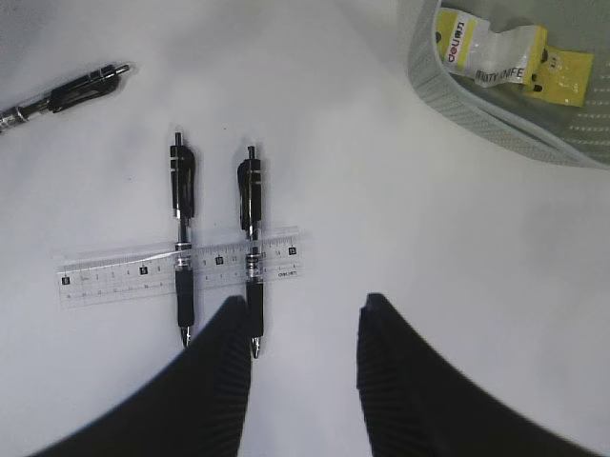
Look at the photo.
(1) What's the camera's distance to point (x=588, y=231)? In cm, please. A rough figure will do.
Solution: The camera is 35 centimeters from point (x=588, y=231).
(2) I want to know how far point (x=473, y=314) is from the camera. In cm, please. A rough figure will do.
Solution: About 34 centimeters.
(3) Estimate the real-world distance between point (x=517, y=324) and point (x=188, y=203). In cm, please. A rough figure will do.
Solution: Roughly 25 centimeters in a straight line.
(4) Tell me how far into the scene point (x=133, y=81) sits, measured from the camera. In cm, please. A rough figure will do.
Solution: 32 centimeters from the camera.
